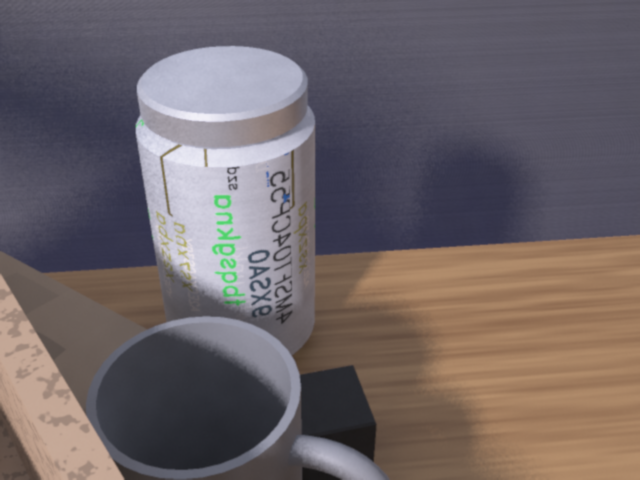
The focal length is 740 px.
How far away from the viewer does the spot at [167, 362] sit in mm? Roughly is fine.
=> About 266 millimeters.
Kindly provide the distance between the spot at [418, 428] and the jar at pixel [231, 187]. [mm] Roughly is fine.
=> Approximately 139 millimeters.
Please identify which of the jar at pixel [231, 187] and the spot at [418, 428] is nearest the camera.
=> The jar at pixel [231, 187], by the look of it.
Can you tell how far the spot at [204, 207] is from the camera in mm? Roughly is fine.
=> 295 millimeters, roughly.
